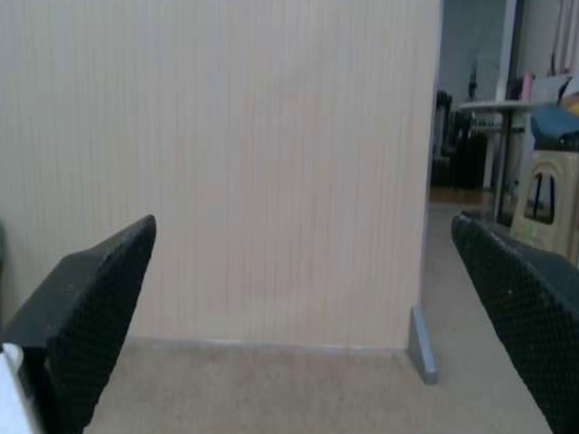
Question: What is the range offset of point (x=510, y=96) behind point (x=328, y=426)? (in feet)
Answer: 7.1 ft

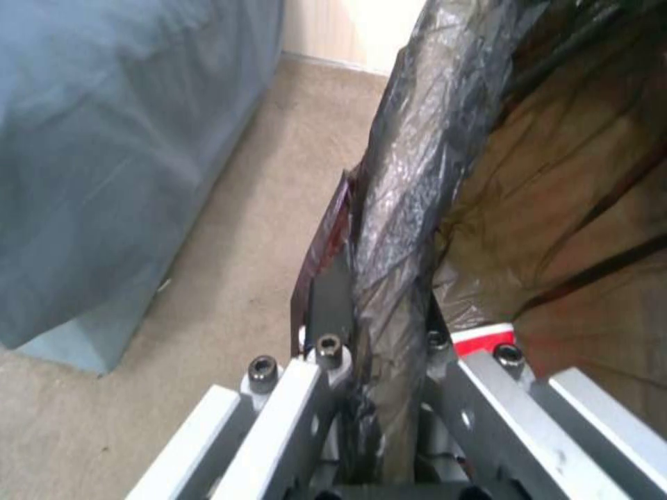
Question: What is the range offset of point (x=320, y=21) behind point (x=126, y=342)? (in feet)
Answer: 1.3 ft

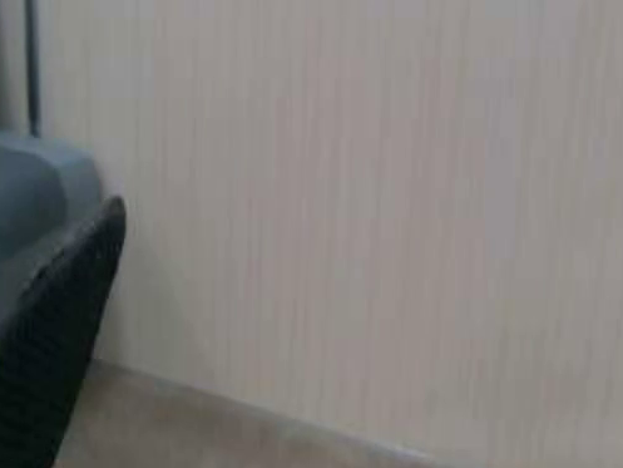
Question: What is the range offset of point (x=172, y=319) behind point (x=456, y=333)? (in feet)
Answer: 0.5 ft

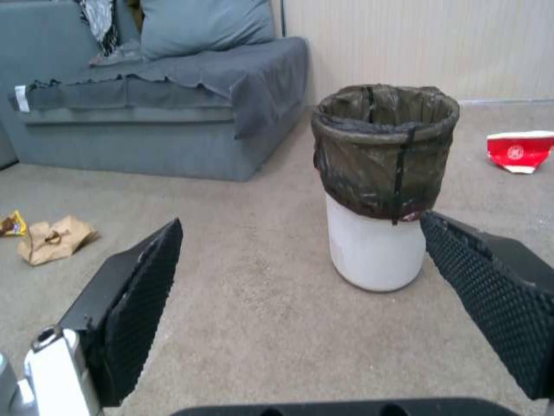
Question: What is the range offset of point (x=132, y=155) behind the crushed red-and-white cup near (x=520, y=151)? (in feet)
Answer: 1.0 ft

